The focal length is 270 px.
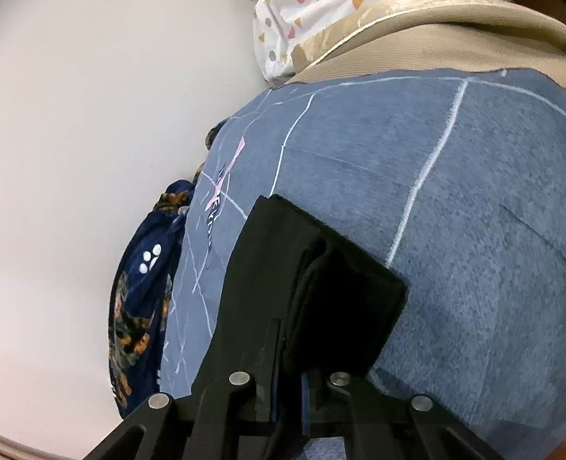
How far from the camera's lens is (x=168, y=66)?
0.53m

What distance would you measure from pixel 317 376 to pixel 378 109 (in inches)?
4.72

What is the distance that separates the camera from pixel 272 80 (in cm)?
58.9

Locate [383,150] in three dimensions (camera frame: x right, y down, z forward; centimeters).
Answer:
(4.3, -3.6, 10.7)

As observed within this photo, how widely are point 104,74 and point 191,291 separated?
596mm

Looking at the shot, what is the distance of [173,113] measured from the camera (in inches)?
22.71

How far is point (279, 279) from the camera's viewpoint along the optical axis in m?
0.14

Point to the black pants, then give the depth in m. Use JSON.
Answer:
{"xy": [331, 276], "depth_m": 0.098}

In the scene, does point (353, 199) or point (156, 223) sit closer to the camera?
point (353, 199)

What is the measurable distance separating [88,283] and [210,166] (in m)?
0.49

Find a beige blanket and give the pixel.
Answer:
(469, 40)

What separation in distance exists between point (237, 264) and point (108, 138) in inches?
23.29

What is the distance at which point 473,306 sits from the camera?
0.187ft

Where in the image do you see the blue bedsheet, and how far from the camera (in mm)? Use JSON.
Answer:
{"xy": [490, 225], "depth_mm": 59}

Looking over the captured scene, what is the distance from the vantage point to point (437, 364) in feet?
0.20

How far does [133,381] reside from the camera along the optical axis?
509 millimetres

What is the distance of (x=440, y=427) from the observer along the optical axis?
0.05m

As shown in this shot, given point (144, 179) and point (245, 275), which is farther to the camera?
point (144, 179)

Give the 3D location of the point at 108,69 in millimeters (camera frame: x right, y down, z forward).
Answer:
(-440, -418, 468)

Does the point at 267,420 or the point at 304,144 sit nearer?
the point at 267,420
